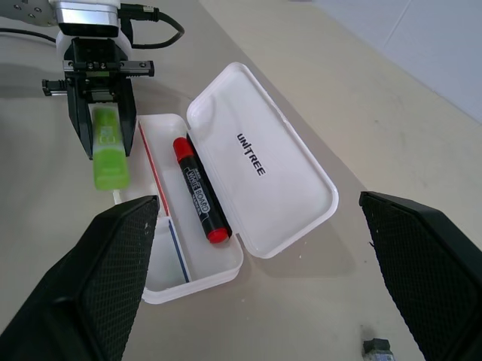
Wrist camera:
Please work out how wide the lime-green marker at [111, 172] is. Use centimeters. 2.6 centimeters
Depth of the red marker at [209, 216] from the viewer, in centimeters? 25.6 centimeters
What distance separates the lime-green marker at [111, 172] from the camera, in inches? 9.9 inches
